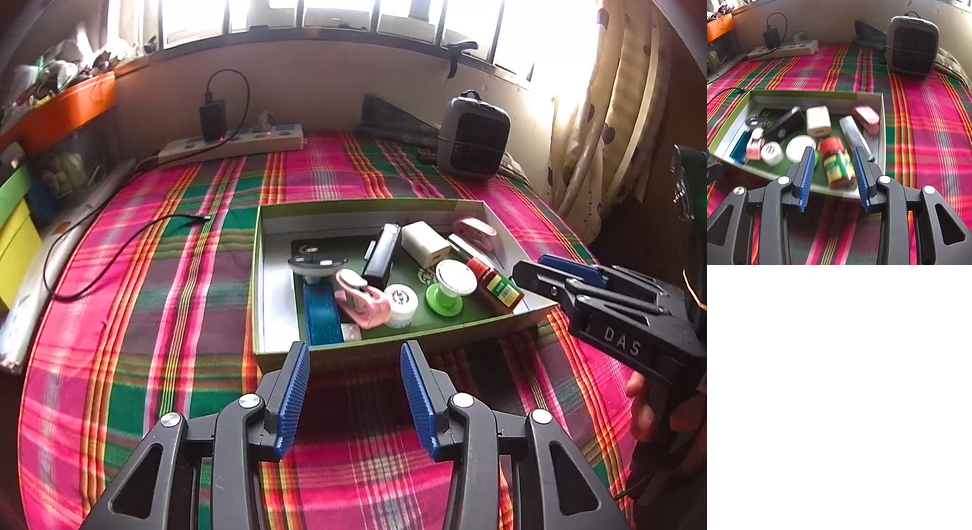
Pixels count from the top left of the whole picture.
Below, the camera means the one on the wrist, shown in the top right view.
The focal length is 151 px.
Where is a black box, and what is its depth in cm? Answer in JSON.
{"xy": [785, 124], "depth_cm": 20.7}
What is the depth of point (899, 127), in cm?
21.3
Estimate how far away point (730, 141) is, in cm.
21.6
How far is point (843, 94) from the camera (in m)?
0.227
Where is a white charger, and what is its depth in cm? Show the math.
Pixel: (818, 119)
Endpoints: (815, 106), (820, 136)
Apparent span = √((820 − 815)² + (136 − 106)²) = 30 px
Actual span ≈ 4.5 cm
Depth = focal length × actual span / apparent span = 151 × 4.5 / 30 = 22.6 cm
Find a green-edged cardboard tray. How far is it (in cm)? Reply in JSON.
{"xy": [813, 94], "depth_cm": 23.8}
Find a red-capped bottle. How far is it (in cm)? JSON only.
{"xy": [837, 164], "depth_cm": 14.9}
